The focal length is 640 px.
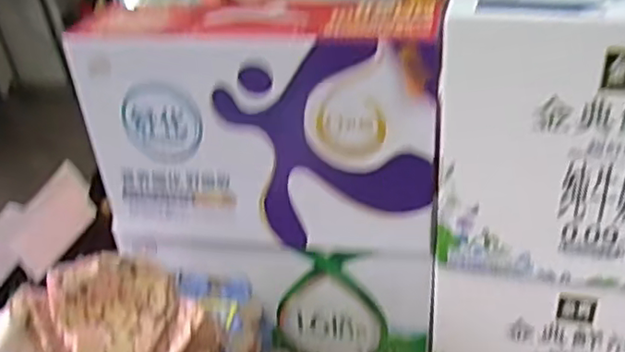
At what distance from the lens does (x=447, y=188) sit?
55.6 cm

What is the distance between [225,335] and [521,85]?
0.336 meters

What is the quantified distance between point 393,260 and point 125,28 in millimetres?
338

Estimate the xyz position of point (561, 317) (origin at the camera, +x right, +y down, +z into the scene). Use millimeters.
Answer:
(236, 134, 608)

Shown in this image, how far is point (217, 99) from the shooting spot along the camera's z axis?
0.561 meters

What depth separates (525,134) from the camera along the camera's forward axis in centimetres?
51.1

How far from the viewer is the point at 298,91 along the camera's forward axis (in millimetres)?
543

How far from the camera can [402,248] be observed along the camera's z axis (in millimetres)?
638

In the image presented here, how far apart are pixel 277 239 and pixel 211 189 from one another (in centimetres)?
8.1

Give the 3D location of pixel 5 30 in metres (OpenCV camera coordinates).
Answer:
(-1.146, -0.540, 2.413)

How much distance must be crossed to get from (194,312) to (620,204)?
362mm

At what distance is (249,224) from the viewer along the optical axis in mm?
627

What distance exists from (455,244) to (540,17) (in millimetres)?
218

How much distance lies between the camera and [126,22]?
1.910ft

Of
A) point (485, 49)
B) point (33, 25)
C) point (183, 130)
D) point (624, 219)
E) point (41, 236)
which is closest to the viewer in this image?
point (485, 49)

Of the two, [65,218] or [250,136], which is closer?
[250,136]

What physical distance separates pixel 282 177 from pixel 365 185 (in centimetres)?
7.6

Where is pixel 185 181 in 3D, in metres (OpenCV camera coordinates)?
(-0.122, 0.005, 0.617)

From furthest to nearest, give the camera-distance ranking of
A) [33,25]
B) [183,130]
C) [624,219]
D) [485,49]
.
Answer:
1. [33,25]
2. [183,130]
3. [624,219]
4. [485,49]

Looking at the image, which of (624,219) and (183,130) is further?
(183,130)

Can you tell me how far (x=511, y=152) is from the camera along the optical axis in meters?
0.524

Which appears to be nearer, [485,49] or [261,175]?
[485,49]

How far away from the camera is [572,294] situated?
1.933ft
